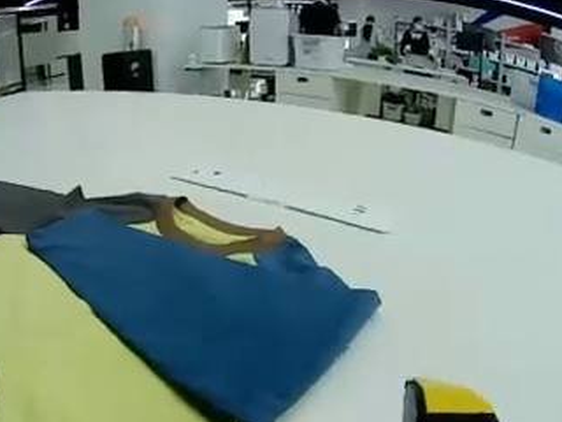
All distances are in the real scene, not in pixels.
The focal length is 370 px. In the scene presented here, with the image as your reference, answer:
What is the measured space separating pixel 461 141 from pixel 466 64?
5127 mm

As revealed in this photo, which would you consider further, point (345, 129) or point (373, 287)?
point (345, 129)

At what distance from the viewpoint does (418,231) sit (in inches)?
15.71

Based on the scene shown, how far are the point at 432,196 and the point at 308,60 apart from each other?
2.02 m

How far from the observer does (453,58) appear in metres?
4.95

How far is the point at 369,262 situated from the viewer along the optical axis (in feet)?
1.10

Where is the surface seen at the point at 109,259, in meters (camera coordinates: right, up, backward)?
(-0.144, -0.042, -0.290)

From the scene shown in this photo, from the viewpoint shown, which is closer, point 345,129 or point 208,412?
point 208,412

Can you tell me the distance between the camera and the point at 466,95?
207.5cm

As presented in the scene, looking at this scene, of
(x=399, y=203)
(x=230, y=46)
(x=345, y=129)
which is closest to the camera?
(x=399, y=203)

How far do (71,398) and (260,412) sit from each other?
10.8 centimetres

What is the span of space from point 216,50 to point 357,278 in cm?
252.8

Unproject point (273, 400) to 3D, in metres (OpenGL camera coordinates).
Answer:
(0.000, -0.102, -0.183)

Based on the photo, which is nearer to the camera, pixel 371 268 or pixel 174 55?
pixel 371 268

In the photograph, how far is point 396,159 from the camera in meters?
0.64

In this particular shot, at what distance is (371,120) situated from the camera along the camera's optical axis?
0.92 meters

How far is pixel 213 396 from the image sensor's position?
0.594 feet

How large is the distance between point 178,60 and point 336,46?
1.25 metres

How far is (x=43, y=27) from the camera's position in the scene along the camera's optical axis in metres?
4.62

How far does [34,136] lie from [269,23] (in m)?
1.97

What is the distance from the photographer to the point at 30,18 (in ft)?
14.73

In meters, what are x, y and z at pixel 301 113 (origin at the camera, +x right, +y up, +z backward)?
(0.058, 0.250, -0.943)

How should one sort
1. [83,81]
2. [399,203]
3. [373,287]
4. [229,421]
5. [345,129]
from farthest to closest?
[83,81] > [345,129] > [399,203] > [373,287] > [229,421]
